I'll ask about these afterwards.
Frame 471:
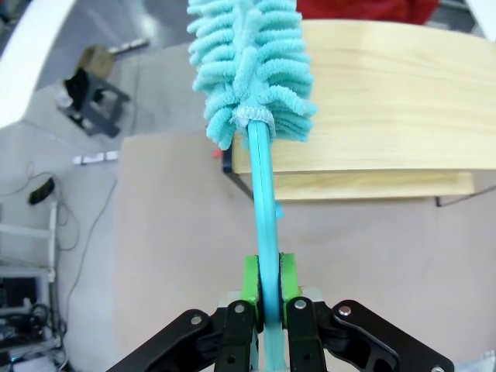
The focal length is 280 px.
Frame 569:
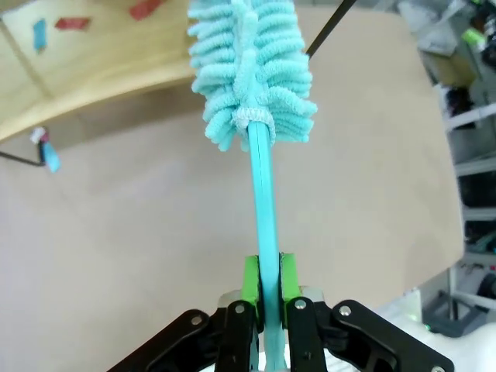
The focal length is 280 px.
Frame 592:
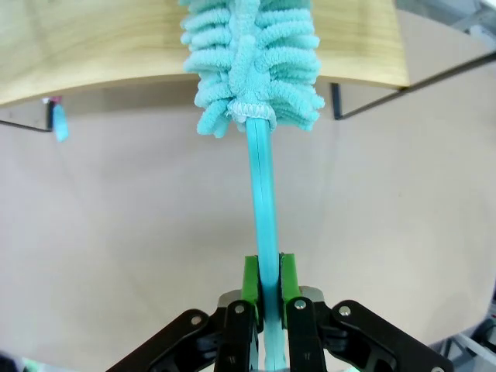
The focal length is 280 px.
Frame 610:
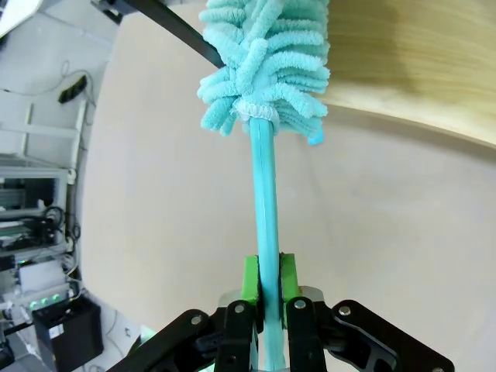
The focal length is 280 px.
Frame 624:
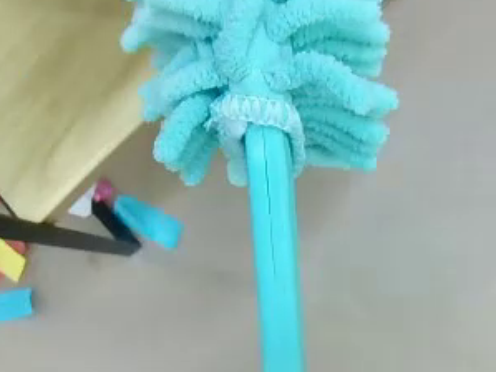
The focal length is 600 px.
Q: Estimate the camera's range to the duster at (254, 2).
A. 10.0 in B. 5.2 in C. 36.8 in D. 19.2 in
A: B
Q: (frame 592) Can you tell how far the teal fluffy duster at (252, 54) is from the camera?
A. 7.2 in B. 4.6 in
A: B
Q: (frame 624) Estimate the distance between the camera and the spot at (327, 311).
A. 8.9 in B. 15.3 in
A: B
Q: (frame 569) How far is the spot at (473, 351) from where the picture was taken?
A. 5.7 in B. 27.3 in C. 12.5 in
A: C
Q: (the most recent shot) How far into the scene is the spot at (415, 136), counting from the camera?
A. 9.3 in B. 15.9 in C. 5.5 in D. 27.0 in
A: B
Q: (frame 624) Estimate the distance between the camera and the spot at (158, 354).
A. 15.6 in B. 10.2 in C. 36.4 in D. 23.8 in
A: A
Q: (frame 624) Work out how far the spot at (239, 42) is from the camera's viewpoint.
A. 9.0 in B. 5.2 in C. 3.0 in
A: B
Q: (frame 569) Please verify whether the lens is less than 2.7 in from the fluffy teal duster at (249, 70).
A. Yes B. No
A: B
